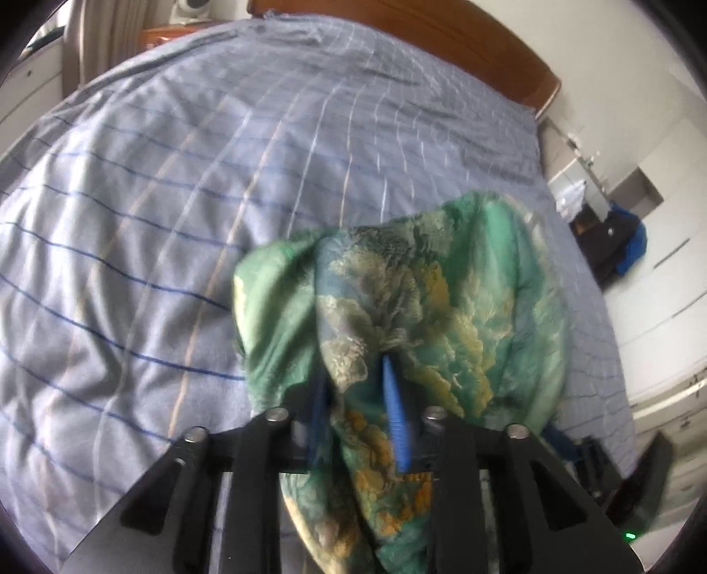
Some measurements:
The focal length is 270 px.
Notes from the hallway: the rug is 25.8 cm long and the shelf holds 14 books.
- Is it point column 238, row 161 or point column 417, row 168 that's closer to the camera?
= point column 238, row 161
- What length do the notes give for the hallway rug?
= 25.8 cm
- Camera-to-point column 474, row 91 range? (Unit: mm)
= 1022
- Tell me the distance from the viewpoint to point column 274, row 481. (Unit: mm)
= 55
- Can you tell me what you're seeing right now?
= My black gripper is over a patterned green cloth lying on a bed with a checked cover, with a wooden headboard at the far end and pale furniture to the right.
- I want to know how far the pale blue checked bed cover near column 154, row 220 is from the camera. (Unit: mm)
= 181
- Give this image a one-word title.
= Bedroom
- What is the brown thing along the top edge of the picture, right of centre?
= a wooden headboard
